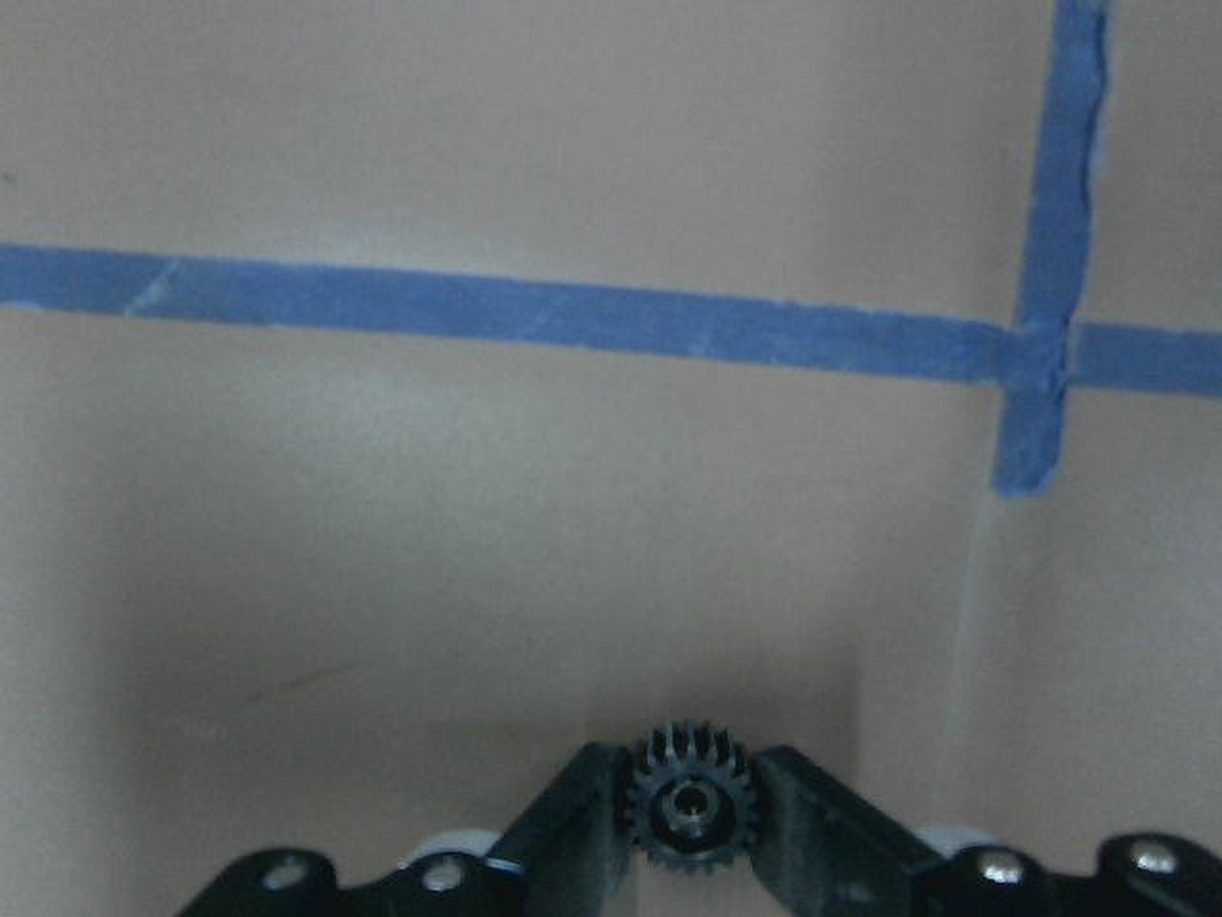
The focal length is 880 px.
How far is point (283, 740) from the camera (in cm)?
14.9
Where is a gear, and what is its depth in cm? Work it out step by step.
Position in the image: (694, 820)
Opposite edges: (692, 723), (692, 872)
Span in the image = 872 - 723 = 149 px
Physical span ≈ 2.3 cm
Distance = focal length × physical span / span in the image = 880 × 2.3 / 149 = 13.6 cm
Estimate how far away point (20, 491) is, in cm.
14.6
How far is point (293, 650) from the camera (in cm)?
14.7
